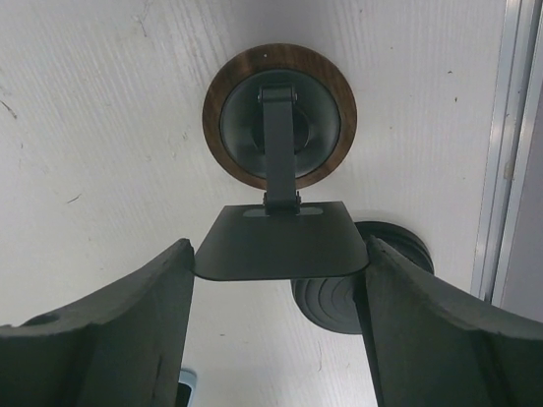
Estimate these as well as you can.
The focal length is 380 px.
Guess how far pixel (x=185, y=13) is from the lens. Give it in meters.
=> Approximately 0.205 meters.
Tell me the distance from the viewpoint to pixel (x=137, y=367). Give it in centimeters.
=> 8.7 centimeters from the camera.
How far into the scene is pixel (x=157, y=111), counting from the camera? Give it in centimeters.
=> 23.6 centimeters or so.
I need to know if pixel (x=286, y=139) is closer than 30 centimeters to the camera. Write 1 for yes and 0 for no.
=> 1
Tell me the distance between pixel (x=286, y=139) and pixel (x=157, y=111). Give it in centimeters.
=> approx 9.5 centimeters
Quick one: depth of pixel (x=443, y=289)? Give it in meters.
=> Close to 0.091 meters.
